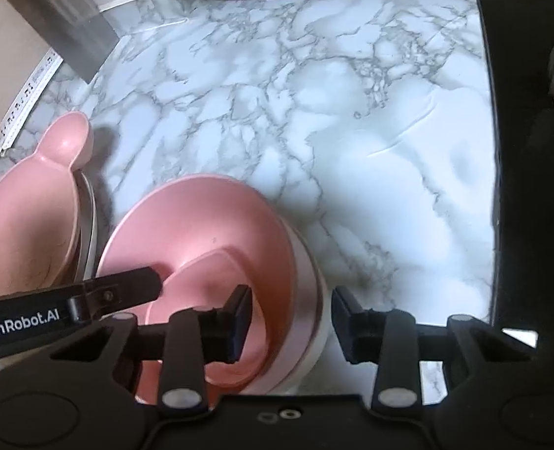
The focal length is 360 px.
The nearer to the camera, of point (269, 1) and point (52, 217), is point (52, 217).
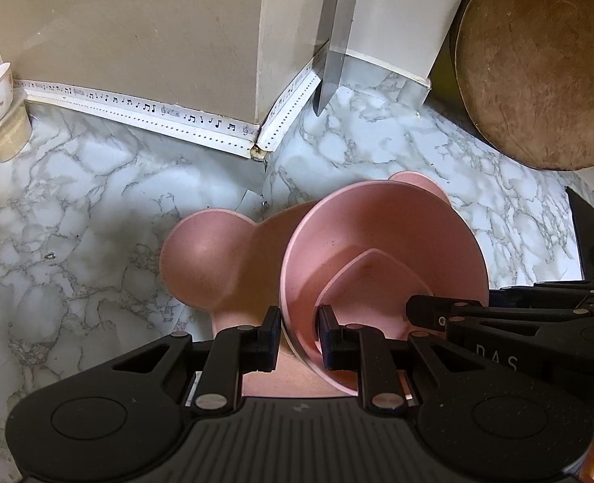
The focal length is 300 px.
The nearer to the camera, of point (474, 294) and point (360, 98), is point (474, 294).
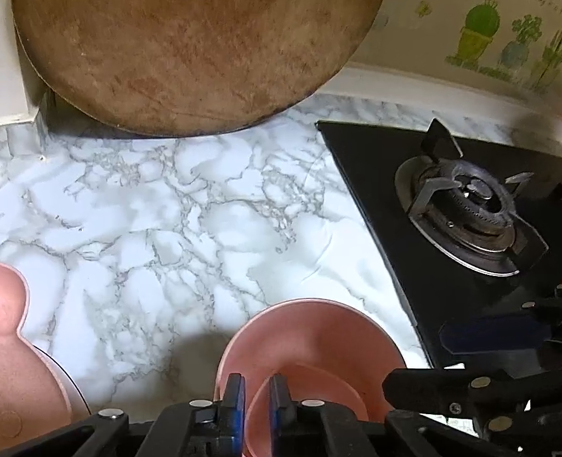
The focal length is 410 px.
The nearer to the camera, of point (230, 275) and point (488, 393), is point (488, 393).
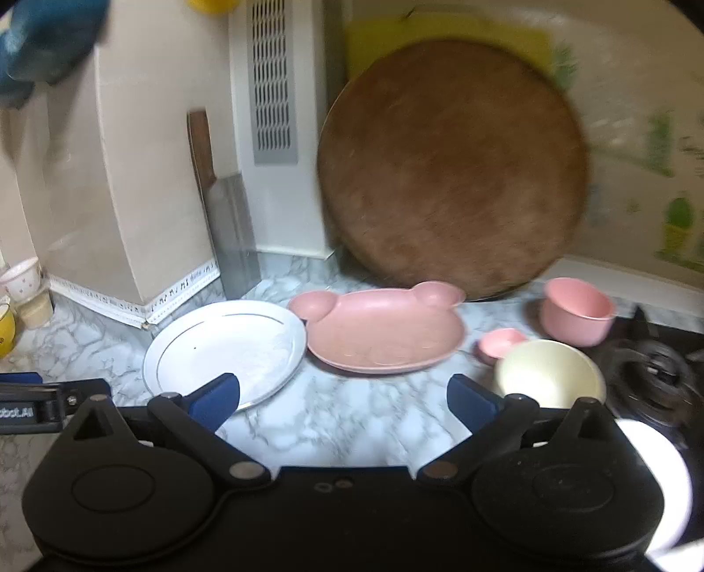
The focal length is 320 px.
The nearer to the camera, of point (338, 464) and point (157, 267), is point (338, 464).
